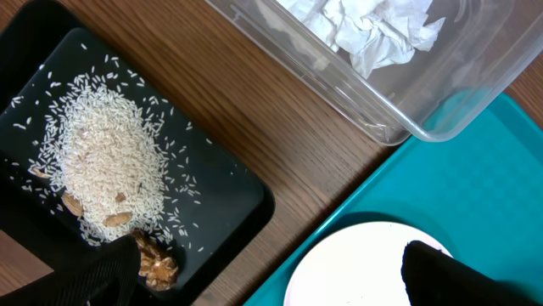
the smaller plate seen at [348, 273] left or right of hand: Right.
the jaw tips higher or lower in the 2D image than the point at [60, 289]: Higher.
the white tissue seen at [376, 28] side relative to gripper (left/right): Right.
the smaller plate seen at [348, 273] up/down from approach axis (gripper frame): 17 centimeters down.
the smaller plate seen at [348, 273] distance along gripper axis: 13 centimeters.
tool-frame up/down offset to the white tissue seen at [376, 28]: 7 centimeters up.
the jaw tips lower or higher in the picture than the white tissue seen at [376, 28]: Lower.
